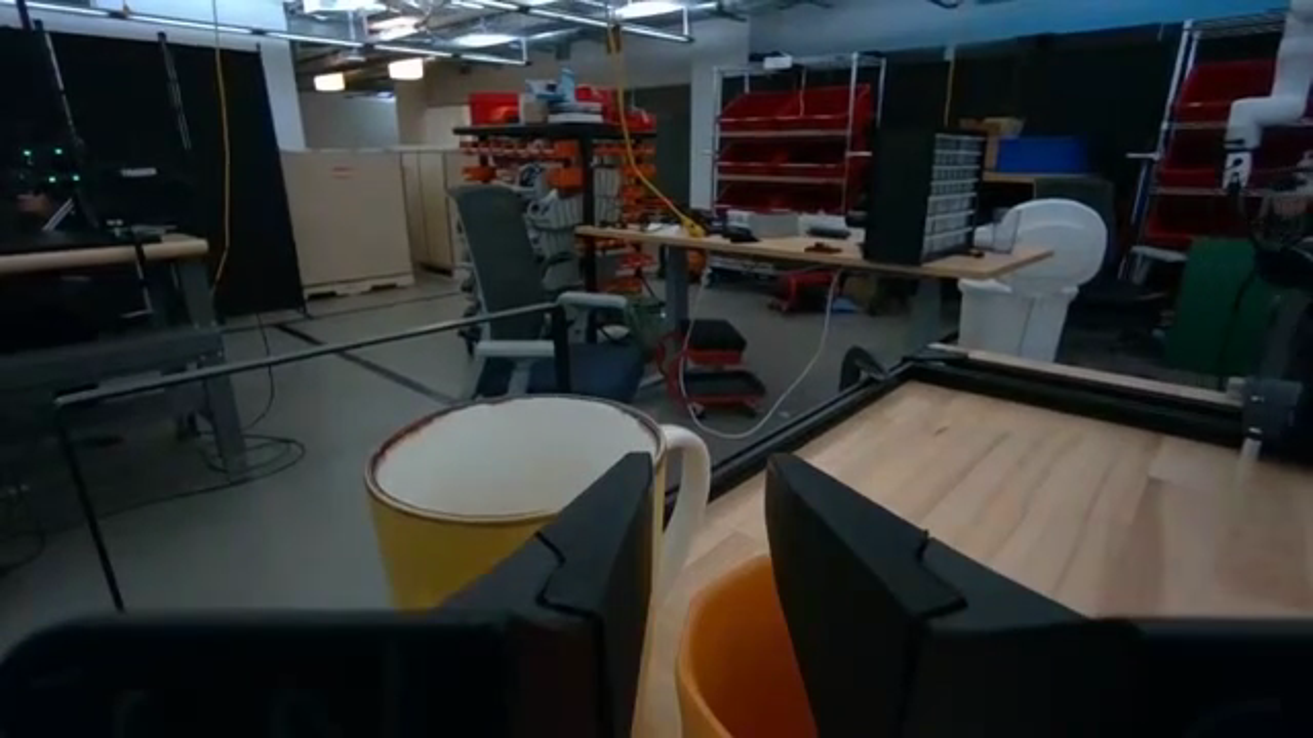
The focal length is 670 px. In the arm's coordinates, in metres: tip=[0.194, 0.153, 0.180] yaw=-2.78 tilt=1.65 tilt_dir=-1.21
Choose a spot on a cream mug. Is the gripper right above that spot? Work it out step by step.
Cream mug: at (485, 468)
Spot straight below the gripper: below the image
Offset right in the image ~ -0.069 m
Offset up in the image ~ 0.105 m
Image right, in the arm's axes = (cos(yaw), sin(yaw)) = (cos(-2.78), sin(-2.78)) = (-0.935, -0.354)
Image up, in the arm's axes = (-sin(yaw), cos(yaw)) = (0.354, -0.935)
Move = offset right * image right + offset up * image up = -0.069 * (-0.935, -0.354) + 0.105 * (0.354, -0.935) = (0.102, -0.074) m
New position = tip + move = (0.194, 0.153) + (0.102, -0.074) = (0.296, 0.079) m
Length of the move = sqrt(0.102**2 + (-0.074)**2) = 0.126 m
Lined up (within 0.02 m)? 0.126 >= 0.02, so no
